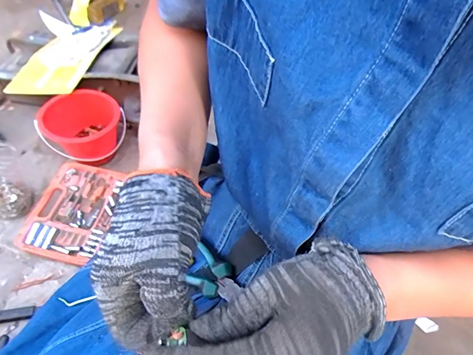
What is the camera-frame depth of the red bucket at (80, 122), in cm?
86.4
